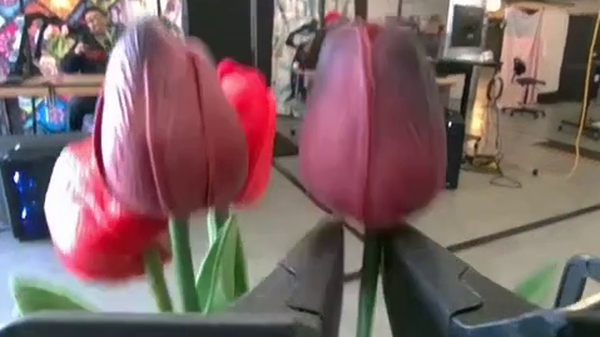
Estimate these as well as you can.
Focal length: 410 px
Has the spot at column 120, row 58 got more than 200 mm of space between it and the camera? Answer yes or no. No.
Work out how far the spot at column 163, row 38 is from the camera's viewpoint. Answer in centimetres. Approx. 9.4 cm.
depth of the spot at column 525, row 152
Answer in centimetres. Approx. 438.7 cm.
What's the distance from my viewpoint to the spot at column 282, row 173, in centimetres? Approx. 367.2 cm.
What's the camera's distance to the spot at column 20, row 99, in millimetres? Approx. 2750 mm.
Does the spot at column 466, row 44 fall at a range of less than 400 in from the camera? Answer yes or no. Yes.
